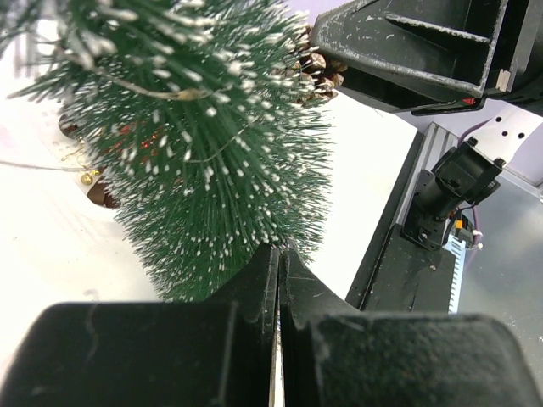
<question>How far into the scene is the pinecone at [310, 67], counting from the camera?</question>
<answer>Approximately 147mm</answer>
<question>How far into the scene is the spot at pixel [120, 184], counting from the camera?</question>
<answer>Approximately 130mm</answer>
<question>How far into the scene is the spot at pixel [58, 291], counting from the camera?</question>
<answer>Approximately 340mm</answer>
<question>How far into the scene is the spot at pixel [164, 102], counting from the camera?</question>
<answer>Approximately 106mm</answer>
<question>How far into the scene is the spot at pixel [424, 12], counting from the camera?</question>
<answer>Approximately 149mm</answer>
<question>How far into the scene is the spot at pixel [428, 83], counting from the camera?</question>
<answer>Approximately 149mm</answer>
